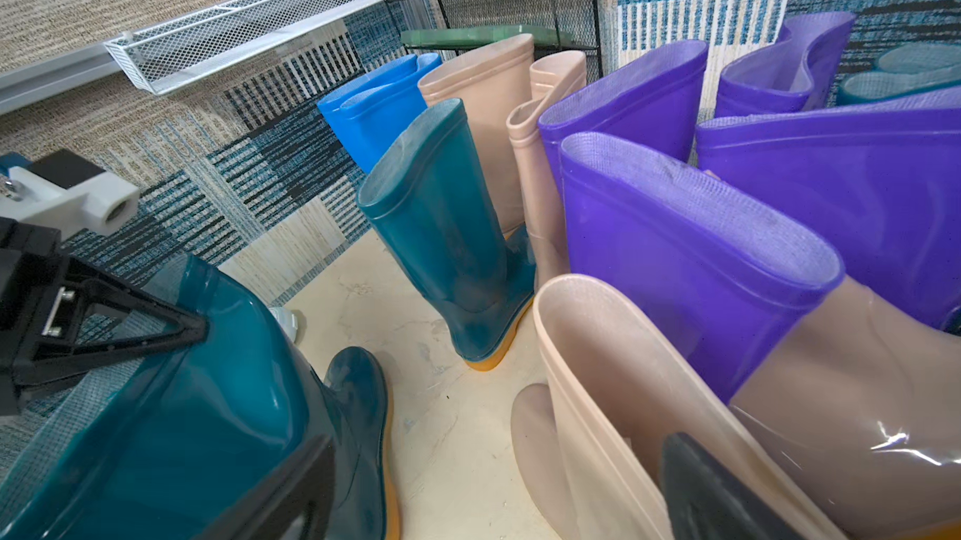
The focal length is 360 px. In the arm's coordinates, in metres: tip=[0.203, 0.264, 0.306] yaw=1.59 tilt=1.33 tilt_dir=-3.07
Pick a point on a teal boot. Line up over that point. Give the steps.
Teal boot: at (422, 196)
Spot straight below the gripper: (520, 495)
Offset right in the picture ≈ -0.078 m
Offset up in the picture ≈ 0.219 m
Picture right, in the arm's axes = (cos(yaw), sin(yaw)) = (cos(1.59), sin(1.59)) = (-0.019, 1.000)
Picture up, in the arm's axes = (-sin(yaw), cos(yaw)) = (-1.000, -0.019)
Move = offset right * picture right + offset up * picture up = -0.078 * (-0.019, 1.000) + 0.219 * (-1.000, -0.019) = (-0.218, -0.082) m
New position = tip + move = (0.203, 0.264) + (-0.218, -0.082) = (-0.015, 0.182) m
Distance to move = sqrt((-0.218)^2 + (-0.082)^2) = 0.233 m
Lined up already (within 0.02 m)? 0.233 >= 0.02, so no
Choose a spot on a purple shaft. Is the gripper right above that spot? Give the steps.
Purple shaft: at (723, 270)
Spot straight below the gripper: (520, 495)
Offset right in the picture ≈ 0.101 m
Offset up in the picture ≈ 0.087 m
Picture right, in the arm's axes = (cos(yaw), sin(yaw)) = (cos(1.59), sin(1.59)) = (-0.019, 1.000)
Picture up, in the arm's axes = (-sin(yaw), cos(yaw)) = (-1.000, -0.019)
Move = offset right * picture right + offset up * picture up = 0.101 * (-0.019, 1.000) + 0.087 * (-1.000, -0.019) = (-0.089, 0.099) m
New position = tip + move = (0.203, 0.264) + (-0.089, 0.099) = (0.114, 0.363) m
Distance to move = sqrt((-0.089)^2 + 0.099^2) = 0.133 m
Lined up (within 0.02 m)? 0.133 >= 0.02, so no
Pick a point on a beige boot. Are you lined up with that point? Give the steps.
Beige boot: at (555, 88)
Spot straight below the gripper: (520, 495)
Offset right in the picture ≈ 0.048 m
Offset up in the picture ≈ 0.294 m
Picture right, in the arm's axes = (cos(yaw), sin(yaw)) = (cos(1.59), sin(1.59)) = (-0.019, 1.000)
Picture up, in the arm's axes = (-sin(yaw), cos(yaw)) = (-1.000, -0.019)
Move = offset right * picture right + offset up * picture up = 0.048 * (-0.019, 1.000) + 0.294 * (-1.000, -0.019) = (-0.295, 0.042) m
New position = tip + move = (0.203, 0.264) + (-0.295, 0.042) = (-0.092, 0.306) m
Distance to move = sqrt((-0.295)^2 + 0.042^2) = 0.298 m
Lined up (within 0.02 m)? 0.298 >= 0.02, so no
